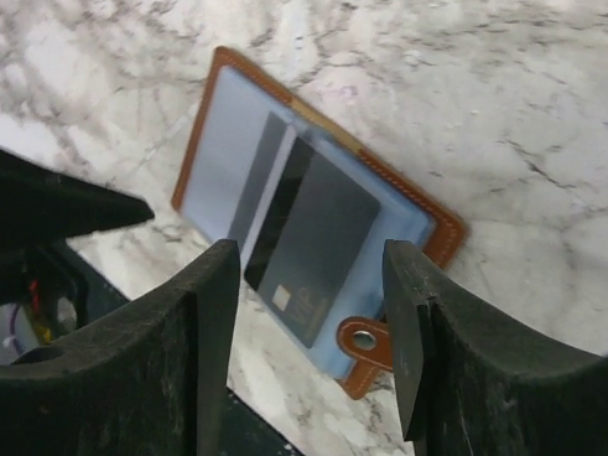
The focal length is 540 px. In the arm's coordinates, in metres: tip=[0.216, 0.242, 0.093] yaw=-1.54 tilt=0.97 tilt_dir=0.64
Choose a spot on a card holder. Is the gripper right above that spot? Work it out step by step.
Card holder: at (287, 188)
Where the gripper would land: (446, 209)
Offset right in the picture ≈ -0.076 m
Offset up in the picture ≈ 0.002 m
Picture right, in the arm's axes = (cos(yaw), sin(yaw)) = (cos(-1.54), sin(-1.54)) = (0.031, -1.000)
Picture up, in the arm's axes = (-sin(yaw), cos(yaw)) = (1.000, 0.031)
Move = offset right × picture right + offset up × picture up = -0.076 × (0.031, -1.000) + 0.002 × (1.000, 0.031) = (0.000, 0.076) m
Goal = tip + move = (0.216, 0.242) + (0.000, 0.076) = (0.216, 0.318) m
Length of the move = √(0.000² + 0.076²) = 0.076 m
Lined up (within 0.02 m)? 0.076 ≥ 0.02, so no
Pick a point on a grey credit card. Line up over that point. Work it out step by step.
Grey credit card: at (323, 211)
Where the gripper would land: (446, 209)
Offset right in the picture ≈ -0.054 m
Offset up in the picture ≈ -0.005 m
Picture right, in the arm's axes = (cos(yaw), sin(yaw)) = (cos(-1.54), sin(-1.54)) = (0.031, -1.000)
Picture up, in the arm's axes = (-sin(yaw), cos(yaw)) = (1.000, 0.031)
Move = offset right × picture right + offset up × picture up = -0.054 × (0.031, -1.000) + (-0.005) × (1.000, 0.031) = (-0.007, 0.054) m
Goal = tip + move = (0.216, 0.242) + (-0.007, 0.054) = (0.209, 0.296) m
Length of the move = √((-0.007)² + 0.054²) = 0.054 m
Lined up before the move (within 0.02 m)? 0.054 ≥ 0.02, so no
